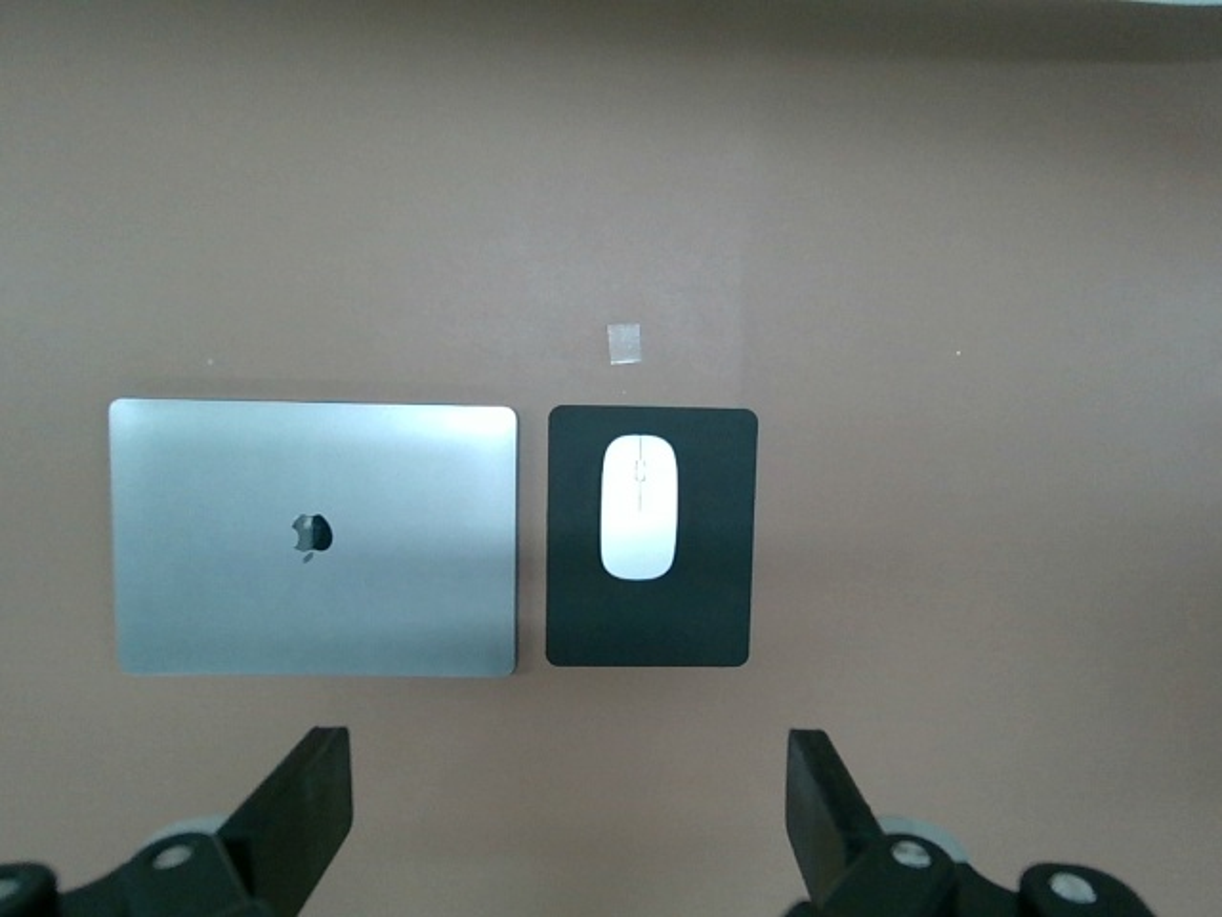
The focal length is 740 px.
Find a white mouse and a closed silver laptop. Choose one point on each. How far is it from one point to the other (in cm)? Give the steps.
White mouse: at (640, 509), depth ≈ 58.3 cm
Closed silver laptop: at (316, 537), depth ≈ 56.1 cm
Gap across the image ≈ 24.8 cm
Depth gap = 58.3 - 56.1 = 2.2 cm
Total distance = √(gap across the image² + depth gap²) = √(24.8² + 2.2²) = 24.9 cm
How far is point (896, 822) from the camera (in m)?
0.593
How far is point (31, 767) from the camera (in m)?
0.576
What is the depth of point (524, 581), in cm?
58.4
